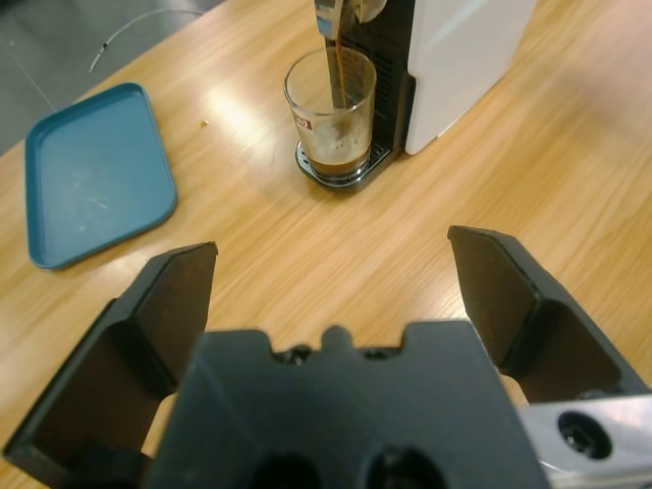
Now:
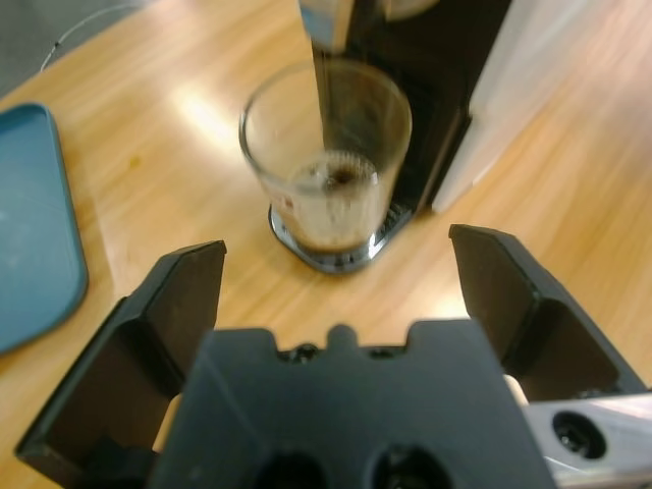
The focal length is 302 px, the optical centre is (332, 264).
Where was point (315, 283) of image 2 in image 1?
[325, 201]
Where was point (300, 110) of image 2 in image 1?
[316, 78]
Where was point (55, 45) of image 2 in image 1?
[103, 46]
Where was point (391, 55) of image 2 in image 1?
[366, 43]
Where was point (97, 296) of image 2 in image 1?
[183, 209]
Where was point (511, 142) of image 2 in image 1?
[471, 107]
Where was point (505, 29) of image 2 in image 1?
[414, 26]
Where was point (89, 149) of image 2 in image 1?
[171, 116]
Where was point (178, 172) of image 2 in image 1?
[234, 131]
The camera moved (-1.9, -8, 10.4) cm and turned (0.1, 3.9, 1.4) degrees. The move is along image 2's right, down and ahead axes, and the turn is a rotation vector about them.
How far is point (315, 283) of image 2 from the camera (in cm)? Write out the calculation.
Match in image 1: (325, 201)
Lens distortion: small
With the camera's turn undone = (325, 201) rotated by (-0.1, -3.9, -1.4) degrees = (303, 202)
Shift in y = 202 − 283 = -81 px
Pixels from centre = 202 − 264 = -62 px
Depth = (focal length × move down − pixels from centre × move ahead) ÷ shift = (302 × (-8) − (-62) × 10.4) ÷ (-81) = (-2416 − (-644.8)) ÷ (-81) = -1771.2 ÷ (-81) = 21.9 cm
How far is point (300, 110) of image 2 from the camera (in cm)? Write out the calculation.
Match in image 1: (316, 78)
Lens distortion: small
With the camera's turn undone = (316, 78) rotated by (-0.1, -3.9, -1.4) degrees = (291, 78)
Shift in y = 78 − 110 = -32 px
Pixels from centre = 78 − 264 = -186 px
Depth = (focal length × move down − pixels from centre × move ahead) ÷ shift = (302 × (-8) − (-186) × 10.4) ÷ (-32) = (-2416 − (-1934.4)) ÷ (-32) = -481.6 ÷ (-32) = 15.1 cm
